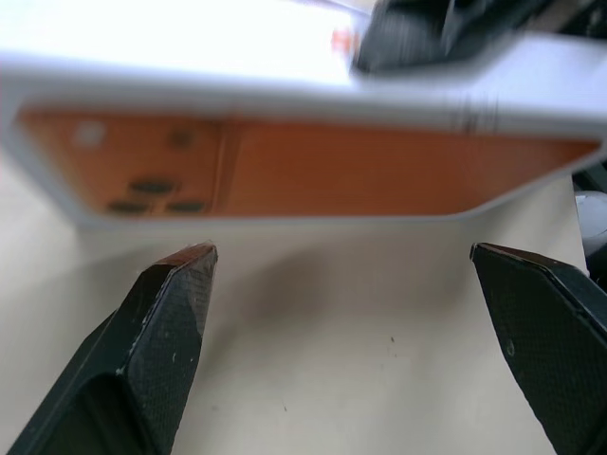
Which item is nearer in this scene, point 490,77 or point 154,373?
point 154,373

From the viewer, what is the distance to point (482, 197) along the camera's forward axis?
16.4 cm

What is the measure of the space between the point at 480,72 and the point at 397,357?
0.108m

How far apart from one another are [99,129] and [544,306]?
0.331 ft

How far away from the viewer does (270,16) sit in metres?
0.081

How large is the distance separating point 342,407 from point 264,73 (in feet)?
0.391

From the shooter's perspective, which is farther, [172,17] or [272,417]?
[272,417]

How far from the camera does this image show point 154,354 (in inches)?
2.46

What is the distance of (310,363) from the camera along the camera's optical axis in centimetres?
14.2

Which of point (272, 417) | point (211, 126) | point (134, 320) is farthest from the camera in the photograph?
point (272, 417)

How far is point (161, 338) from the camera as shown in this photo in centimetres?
6.5

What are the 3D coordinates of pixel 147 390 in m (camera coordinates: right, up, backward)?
(-0.025, -0.026, -0.061)

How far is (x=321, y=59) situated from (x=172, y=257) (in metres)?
0.055

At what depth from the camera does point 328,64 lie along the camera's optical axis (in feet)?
0.263

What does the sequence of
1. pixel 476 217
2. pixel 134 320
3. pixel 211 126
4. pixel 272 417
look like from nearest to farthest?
1. pixel 134 320
2. pixel 211 126
3. pixel 272 417
4. pixel 476 217

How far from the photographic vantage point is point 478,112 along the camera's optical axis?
90 mm

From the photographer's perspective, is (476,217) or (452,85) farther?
(476,217)

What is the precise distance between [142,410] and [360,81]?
0.252ft

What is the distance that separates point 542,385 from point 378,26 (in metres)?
0.081

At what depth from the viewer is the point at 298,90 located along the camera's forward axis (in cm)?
7.8

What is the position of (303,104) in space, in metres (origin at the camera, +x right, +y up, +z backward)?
(0.000, 0.028, -0.081)

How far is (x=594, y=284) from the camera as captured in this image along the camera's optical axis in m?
0.067

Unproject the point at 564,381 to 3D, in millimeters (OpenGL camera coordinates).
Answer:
(48, -28, -66)
